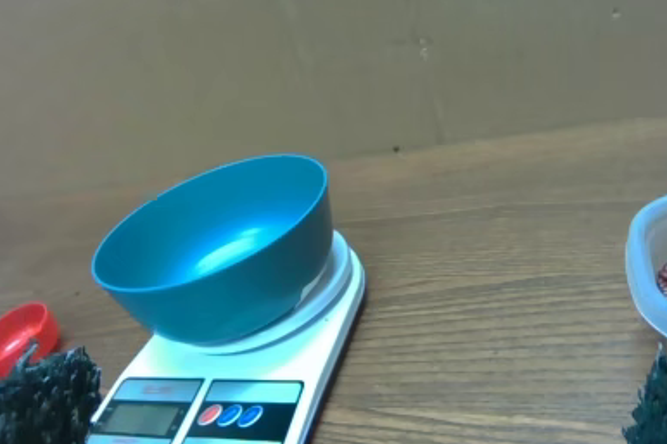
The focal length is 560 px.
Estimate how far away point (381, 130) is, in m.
0.662
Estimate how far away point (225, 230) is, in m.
0.466
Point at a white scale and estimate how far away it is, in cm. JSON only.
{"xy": [203, 418], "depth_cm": 33.4}
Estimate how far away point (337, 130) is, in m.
0.679
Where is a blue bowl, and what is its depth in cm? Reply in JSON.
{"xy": [184, 291], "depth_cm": 31.5}
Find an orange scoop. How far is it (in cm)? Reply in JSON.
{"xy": [26, 323], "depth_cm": 49.0}
